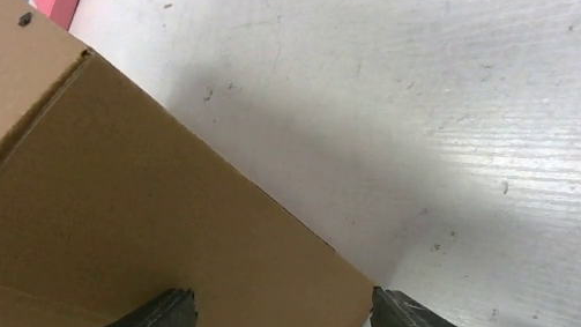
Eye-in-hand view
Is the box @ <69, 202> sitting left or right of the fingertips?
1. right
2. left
2. left
